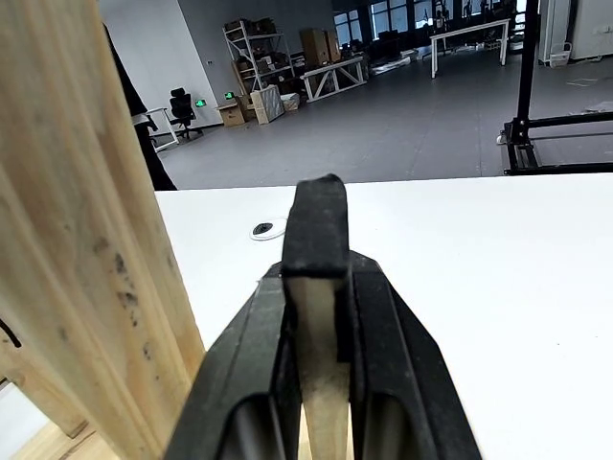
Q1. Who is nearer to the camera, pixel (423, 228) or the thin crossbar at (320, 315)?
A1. the thin crossbar at (320, 315)

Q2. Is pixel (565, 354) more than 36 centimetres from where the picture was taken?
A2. no

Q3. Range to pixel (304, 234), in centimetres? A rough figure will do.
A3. 7 centimetres

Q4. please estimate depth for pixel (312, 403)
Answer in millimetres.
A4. 79 millimetres

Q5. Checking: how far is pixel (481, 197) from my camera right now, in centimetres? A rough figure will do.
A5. 32 centimetres

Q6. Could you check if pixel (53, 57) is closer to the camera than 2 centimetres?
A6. no

